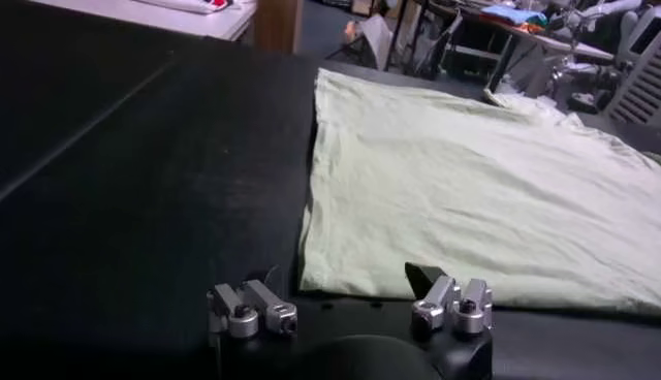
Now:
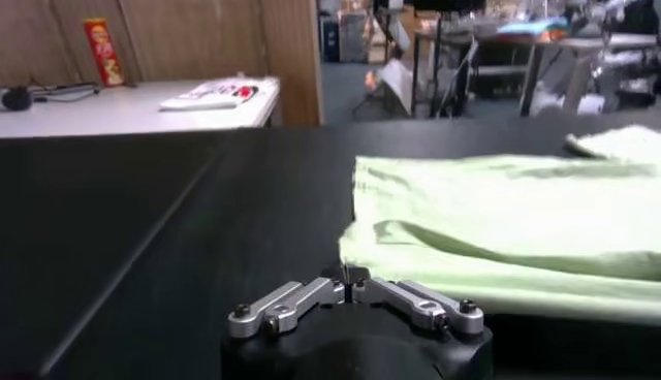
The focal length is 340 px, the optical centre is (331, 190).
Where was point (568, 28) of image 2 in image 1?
[545, 25]
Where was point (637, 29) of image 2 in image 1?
[601, 45]
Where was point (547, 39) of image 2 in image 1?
[525, 30]
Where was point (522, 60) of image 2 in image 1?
[497, 48]
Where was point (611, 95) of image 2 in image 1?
[563, 101]
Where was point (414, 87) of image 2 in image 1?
[392, 48]
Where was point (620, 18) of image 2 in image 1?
[591, 28]
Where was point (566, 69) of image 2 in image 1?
[532, 66]
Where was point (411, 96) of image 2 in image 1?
[387, 57]
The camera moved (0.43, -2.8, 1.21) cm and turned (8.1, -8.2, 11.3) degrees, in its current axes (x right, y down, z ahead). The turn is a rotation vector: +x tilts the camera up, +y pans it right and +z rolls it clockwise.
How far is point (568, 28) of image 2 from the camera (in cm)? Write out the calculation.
Same point in image 1: (545, 25)
Lens distortion: small
With the camera's turn undone = (545, 25) rotated by (-8.1, 8.2, -11.3) degrees = (567, 24)
Parallax in y = 24 - 28 = -4 px, too small to triangulate
Depth by eye: about 163.8 cm
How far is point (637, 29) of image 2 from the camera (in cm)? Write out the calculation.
Same point in image 1: (601, 45)
Lens distortion: small
With the camera's turn undone = (601, 45) rotated by (-8.1, 8.2, -11.3) degrees = (636, 28)
Parallax in x = 636 - 637 = -1 px, too small to triangulate
Depth by eye: about 215.5 cm
